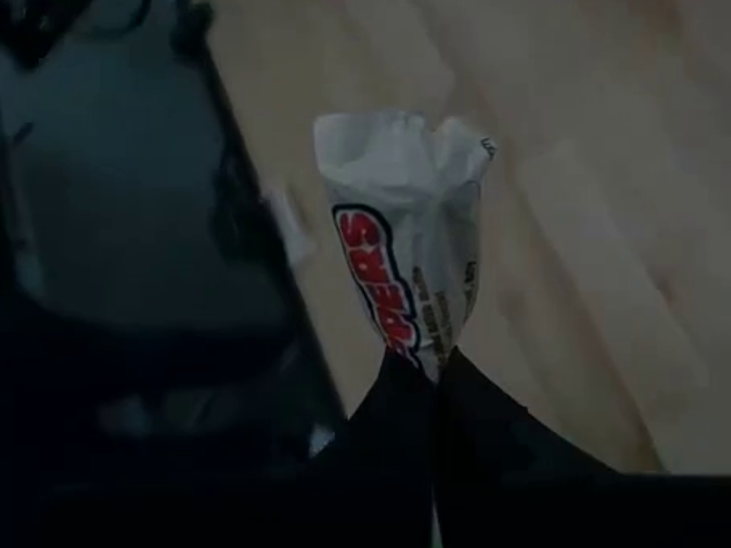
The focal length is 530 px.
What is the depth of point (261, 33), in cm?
49.6
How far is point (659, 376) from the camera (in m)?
0.311
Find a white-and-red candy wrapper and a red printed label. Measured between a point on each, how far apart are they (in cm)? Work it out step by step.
White-and-red candy wrapper: pixel (403, 171), depth ≈ 8.6 cm
Red printed label: pixel (364, 231), depth ≈ 8.7 cm
Gap across the image ≈ 1.1 cm
Depth gap = 8.7 - 8.6 = 0.1 cm
Straight-line distance = √(gap across the image² + depth gap²) = √(1.1² + 0.1²) = 1.1 cm
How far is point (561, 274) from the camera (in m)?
0.344
